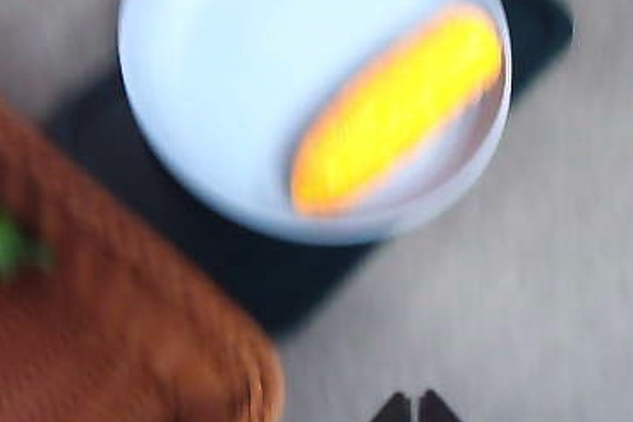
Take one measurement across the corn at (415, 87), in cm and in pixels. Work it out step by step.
Actual size ≈ 14.7 cm
Edge pixels: (292, 196), (492, 20)
Size in the image = sqrt((492 - 292)^2 + (196 - 20)^2) = 266 px
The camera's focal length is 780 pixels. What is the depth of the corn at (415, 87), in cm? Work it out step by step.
Depth = focal length * actual size / size in the image = 780 * 14.7 / 266 = 43.1 cm
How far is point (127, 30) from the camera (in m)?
0.391
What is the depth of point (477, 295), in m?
0.410
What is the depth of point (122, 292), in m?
0.339
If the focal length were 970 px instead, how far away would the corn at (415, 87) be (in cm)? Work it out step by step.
Depth = focal length * actual size / size in the image = 970 * 14.7 / 266 = 53.6 cm
